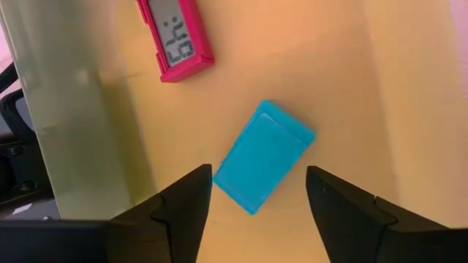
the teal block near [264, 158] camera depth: 134 millimeters.
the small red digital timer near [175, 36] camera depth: 149 millimeters.
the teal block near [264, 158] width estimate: 35 millimeters.
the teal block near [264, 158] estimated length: 61 millimeters.
